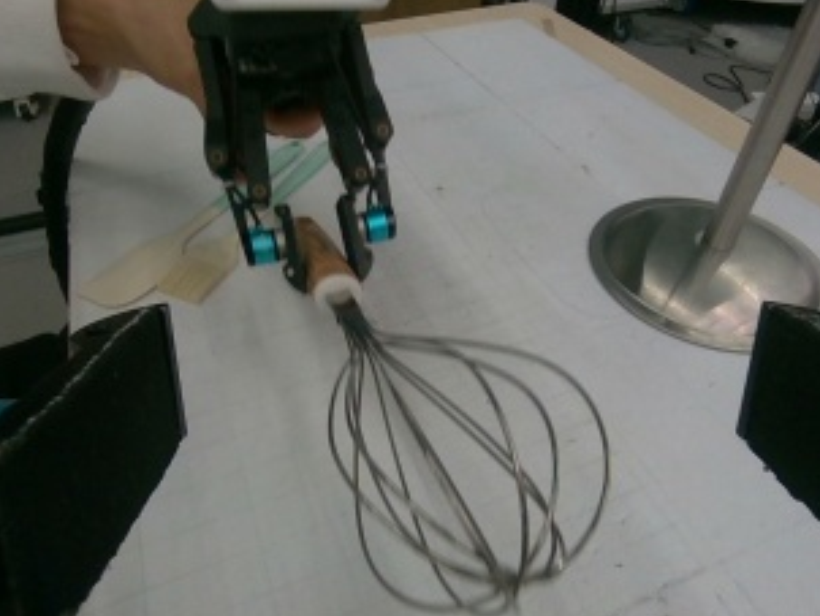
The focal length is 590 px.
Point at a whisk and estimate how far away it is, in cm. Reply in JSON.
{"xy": [449, 462], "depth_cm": 27.6}
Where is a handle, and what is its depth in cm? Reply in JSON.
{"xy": [335, 283], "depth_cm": 23.4}
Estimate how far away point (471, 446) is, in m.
0.282
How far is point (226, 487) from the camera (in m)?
0.268
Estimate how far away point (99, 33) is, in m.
0.327
